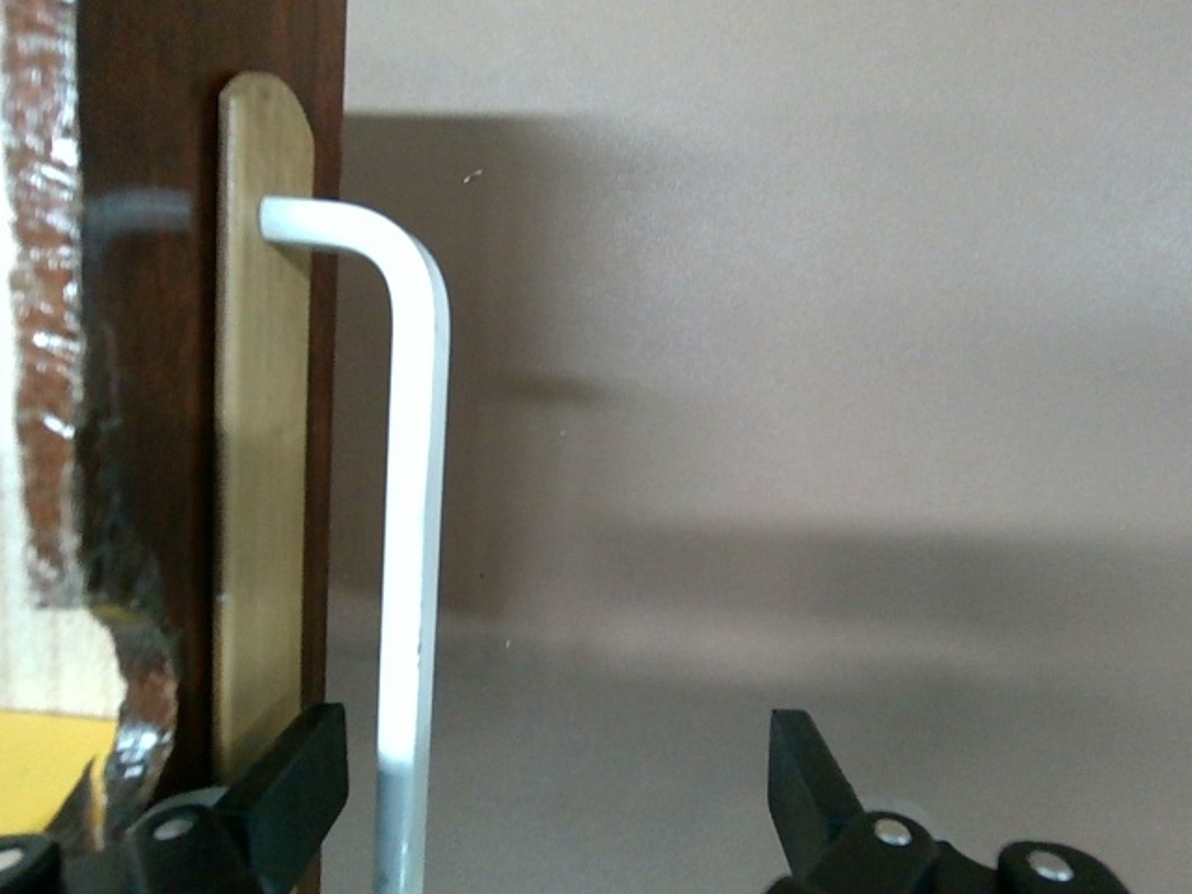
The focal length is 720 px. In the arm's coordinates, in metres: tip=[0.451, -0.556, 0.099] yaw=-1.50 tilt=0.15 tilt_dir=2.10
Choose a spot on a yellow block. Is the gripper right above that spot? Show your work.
Yellow block: pixel (47, 749)
Spot straight below the gripper: (613, 576)
Offset right in the picture ≈ -0.082 m
Offset up in the picture ≈ 0.017 m (measured parallel to the ground, though from here the point appears below the landing spot)
Picture right, in the arm's axes = (cos(yaw), sin(yaw)) = (cos(-1.50), sin(-1.50)) = (0.071, -0.997)
Picture up, in the arm's axes = (-sin(yaw), cos(yaw)) = (0.997, 0.071)
Move = offset right * picture right + offset up * picture up = -0.082 * (0.071, -0.997) + 0.017 * (0.997, 0.071) = (0.011, 0.083) m
New position = tip + move = (0.451, -0.556) + (0.011, 0.083) = (0.462, -0.473) m
Length of the move = sqrt(0.011^2 + 0.083^2) = 0.084 m
Lined up (within 0.02 m)? 0.084 >= 0.02, so no
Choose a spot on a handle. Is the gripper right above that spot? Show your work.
Handle: pixel (291, 222)
Spot straight below the gripper: (613, 576)
Offset right in the picture ≈ -0.039 m
Offset up in the picture ≈ 0.108 m
Picture right, in the arm's axes = (cos(yaw), sin(yaw)) = (cos(-1.50), sin(-1.50)) = (0.071, -0.997)
Picture up, in the arm's axes = (-sin(yaw), cos(yaw)) = (0.997, 0.071)
Move = offset right * picture right + offset up * picture up = -0.039 * (0.071, -0.997) + 0.108 * (0.997, 0.071) = (0.105, 0.047) m
New position = tip + move = (0.451, -0.556) + (0.105, 0.047) = (0.556, -0.509) m
Length of the move = sqrt(0.105^2 + 0.047^2) = 0.115 m
Lined up (within 0.02 m)? 0.115 >= 0.02, so no
